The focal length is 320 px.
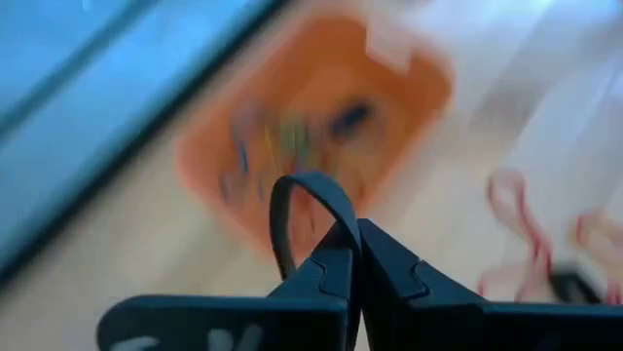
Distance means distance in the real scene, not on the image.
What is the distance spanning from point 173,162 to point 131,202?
5.5 centimetres

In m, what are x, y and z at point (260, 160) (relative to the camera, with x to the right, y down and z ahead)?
(-0.052, -0.018, 0.303)

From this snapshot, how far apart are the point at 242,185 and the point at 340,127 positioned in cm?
11.0

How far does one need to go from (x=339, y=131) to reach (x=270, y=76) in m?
0.085

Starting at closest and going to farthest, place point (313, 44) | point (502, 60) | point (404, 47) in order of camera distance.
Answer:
point (404, 47)
point (313, 44)
point (502, 60)

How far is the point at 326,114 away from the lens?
0.316m

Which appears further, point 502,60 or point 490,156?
point 502,60

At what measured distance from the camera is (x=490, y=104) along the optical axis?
1.035ft

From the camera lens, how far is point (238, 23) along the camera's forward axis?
0.365m

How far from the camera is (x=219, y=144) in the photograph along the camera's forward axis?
0.863 ft

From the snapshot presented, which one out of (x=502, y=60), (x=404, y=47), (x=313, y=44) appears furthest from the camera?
(x=502, y=60)

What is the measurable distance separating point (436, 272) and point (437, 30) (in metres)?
0.353

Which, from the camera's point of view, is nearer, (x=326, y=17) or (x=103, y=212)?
(x=326, y=17)

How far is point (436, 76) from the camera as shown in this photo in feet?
0.850

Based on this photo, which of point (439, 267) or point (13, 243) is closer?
point (439, 267)

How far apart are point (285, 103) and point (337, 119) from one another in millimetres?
53

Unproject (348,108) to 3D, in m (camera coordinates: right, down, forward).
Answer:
(0.035, -0.070, 0.317)

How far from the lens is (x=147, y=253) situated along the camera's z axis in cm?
28.8

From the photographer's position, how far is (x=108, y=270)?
0.285 metres

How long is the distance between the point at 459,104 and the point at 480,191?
0.092 m

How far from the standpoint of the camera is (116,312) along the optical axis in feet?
0.118

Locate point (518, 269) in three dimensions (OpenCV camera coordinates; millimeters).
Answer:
(173, 77, 265)

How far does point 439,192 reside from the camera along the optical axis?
0.290 metres
